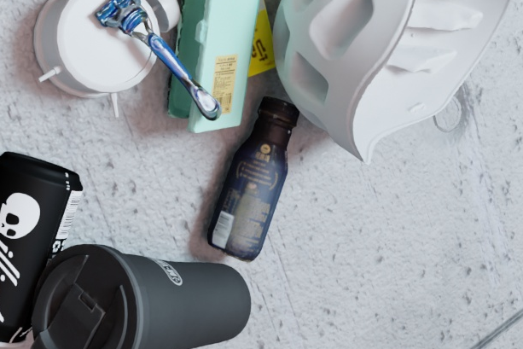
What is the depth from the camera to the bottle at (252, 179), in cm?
77.4
